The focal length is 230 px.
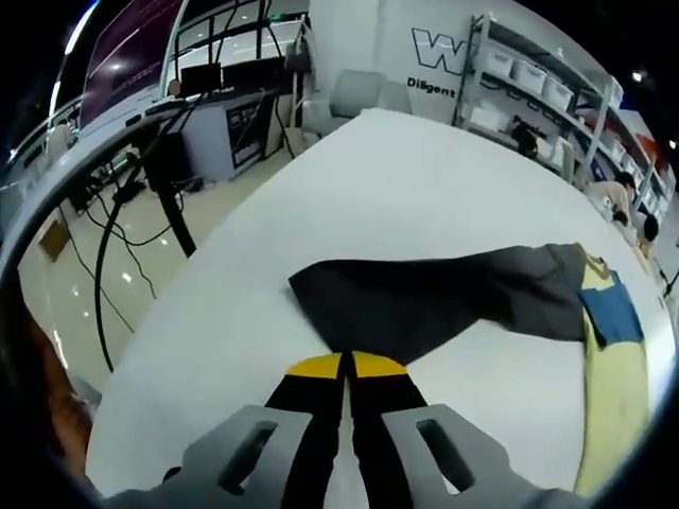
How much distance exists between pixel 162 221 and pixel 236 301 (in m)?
1.857

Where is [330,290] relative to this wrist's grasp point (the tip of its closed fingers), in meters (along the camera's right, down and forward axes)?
(-0.008, -0.023, 0.044)

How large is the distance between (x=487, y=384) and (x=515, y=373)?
0.043m

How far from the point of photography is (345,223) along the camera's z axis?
28.2 centimetres

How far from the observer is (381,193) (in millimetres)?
351

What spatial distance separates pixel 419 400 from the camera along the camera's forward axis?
0.064m

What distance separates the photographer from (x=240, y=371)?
129 mm

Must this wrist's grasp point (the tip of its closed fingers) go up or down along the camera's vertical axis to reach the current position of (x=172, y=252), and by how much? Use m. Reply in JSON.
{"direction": "up", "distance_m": 0.059}

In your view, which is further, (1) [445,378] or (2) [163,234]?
(2) [163,234]

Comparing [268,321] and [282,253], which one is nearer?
[268,321]

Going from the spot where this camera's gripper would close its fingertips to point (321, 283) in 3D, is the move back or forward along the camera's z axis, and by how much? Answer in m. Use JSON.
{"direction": "forward", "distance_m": 0.047}

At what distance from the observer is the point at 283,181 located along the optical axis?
0.350 metres

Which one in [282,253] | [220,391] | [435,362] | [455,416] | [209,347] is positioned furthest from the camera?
[282,253]

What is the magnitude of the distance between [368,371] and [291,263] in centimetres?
14.9

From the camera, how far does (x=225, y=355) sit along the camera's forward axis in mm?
134

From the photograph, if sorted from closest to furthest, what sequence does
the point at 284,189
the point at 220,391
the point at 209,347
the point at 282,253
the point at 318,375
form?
the point at 318,375 → the point at 220,391 → the point at 209,347 → the point at 282,253 → the point at 284,189

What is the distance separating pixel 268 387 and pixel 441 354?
0.137 metres

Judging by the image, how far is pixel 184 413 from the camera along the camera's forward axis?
0.302 feet

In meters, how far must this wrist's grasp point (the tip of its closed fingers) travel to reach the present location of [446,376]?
0.100

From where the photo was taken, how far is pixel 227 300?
16.9cm

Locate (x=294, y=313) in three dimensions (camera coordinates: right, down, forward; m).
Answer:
(-0.041, 0.048, 0.175)

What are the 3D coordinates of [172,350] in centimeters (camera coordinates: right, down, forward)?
(-13.1, 7.3, 12.2)

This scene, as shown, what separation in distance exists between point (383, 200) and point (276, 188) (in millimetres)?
168

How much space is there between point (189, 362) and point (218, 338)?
0.102 feet

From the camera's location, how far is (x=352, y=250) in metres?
0.242

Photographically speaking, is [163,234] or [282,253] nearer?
[282,253]

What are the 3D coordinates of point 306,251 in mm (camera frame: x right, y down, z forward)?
(-40, -3, 232)
